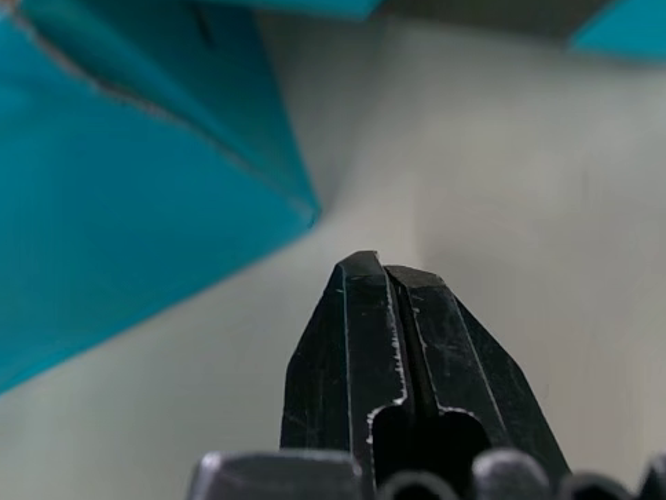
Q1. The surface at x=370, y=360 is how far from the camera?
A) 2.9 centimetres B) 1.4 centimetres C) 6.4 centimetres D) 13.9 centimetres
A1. C

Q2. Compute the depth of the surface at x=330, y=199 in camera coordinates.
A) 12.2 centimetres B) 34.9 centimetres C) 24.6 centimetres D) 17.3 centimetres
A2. A

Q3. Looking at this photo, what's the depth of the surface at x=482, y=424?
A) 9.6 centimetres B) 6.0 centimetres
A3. B

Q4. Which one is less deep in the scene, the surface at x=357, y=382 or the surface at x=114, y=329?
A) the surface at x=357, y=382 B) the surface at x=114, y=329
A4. A

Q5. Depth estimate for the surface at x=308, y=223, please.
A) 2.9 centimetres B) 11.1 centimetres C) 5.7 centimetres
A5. B

